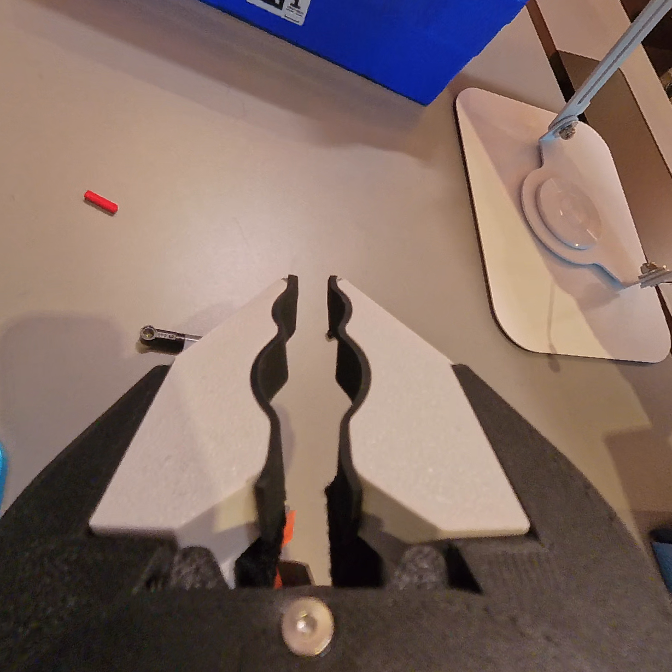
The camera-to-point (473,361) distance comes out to 10.9 in.
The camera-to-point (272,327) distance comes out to 4.1 in.
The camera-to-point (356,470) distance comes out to 2.9 in.
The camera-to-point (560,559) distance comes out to 2.5 in.
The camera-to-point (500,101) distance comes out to 14.7 in.
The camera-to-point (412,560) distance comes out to 2.4 in.
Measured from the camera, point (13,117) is 8.2 in away.
